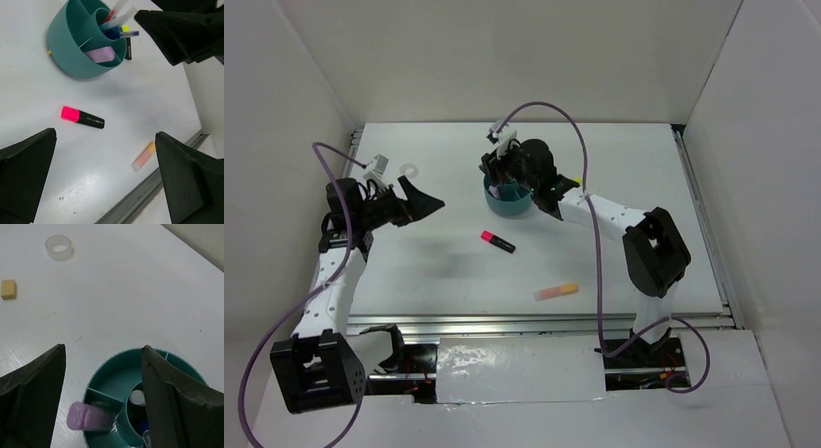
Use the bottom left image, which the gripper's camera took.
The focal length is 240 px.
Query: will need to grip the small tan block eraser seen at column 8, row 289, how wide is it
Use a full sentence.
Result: The span of the small tan block eraser seen at column 8, row 289 from edge to edge is 0.026 m.
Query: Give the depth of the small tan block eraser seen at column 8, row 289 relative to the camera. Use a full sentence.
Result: From the lens, the small tan block eraser seen at column 8, row 289 is about 0.411 m away.
